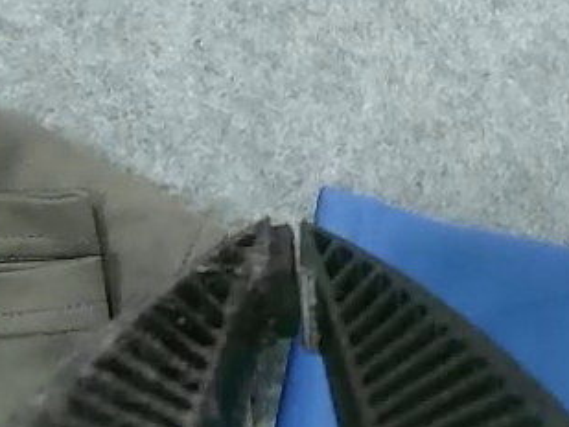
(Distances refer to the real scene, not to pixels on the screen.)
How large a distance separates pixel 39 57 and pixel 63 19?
1.4cm

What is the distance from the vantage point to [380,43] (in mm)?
290

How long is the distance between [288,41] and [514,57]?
90mm

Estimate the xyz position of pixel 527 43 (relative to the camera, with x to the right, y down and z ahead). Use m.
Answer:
(0.093, -0.065, 0.309)

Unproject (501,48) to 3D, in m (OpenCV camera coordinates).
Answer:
(0.082, -0.062, 0.305)

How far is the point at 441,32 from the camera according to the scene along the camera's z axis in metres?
0.298

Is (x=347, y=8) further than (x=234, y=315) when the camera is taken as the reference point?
Yes

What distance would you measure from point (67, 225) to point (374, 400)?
162 mm

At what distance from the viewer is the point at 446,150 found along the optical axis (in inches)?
11.61

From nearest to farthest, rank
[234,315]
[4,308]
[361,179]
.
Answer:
[234,315], [4,308], [361,179]

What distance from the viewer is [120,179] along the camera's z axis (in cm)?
25.7

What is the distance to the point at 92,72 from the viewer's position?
0.851 ft

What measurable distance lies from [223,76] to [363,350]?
178mm

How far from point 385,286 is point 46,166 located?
0.519ft

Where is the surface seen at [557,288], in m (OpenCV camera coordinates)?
(0.090, 0.025, 0.275)

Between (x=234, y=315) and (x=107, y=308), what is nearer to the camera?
(x=234, y=315)

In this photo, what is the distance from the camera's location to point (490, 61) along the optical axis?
0.303 meters

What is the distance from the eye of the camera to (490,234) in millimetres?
273

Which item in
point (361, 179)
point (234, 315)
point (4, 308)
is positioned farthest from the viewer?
point (361, 179)

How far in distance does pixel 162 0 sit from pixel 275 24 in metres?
0.038

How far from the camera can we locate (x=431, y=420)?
95 mm

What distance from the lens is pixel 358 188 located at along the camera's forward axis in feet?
0.930

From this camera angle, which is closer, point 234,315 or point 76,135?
point 234,315
